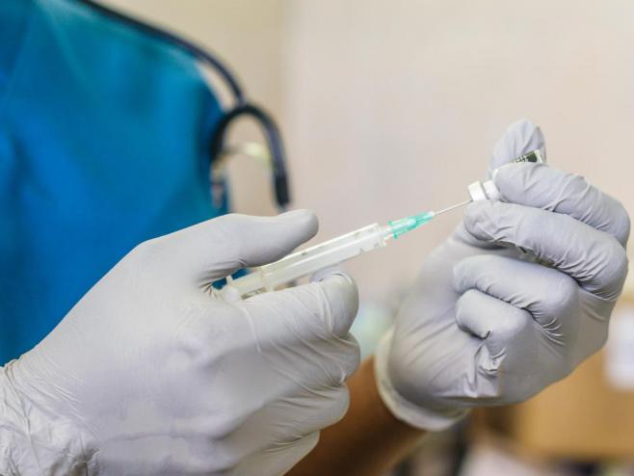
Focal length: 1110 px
From where the picture was taken, the white latex glove seen at (508, 295) is about 475 mm away.
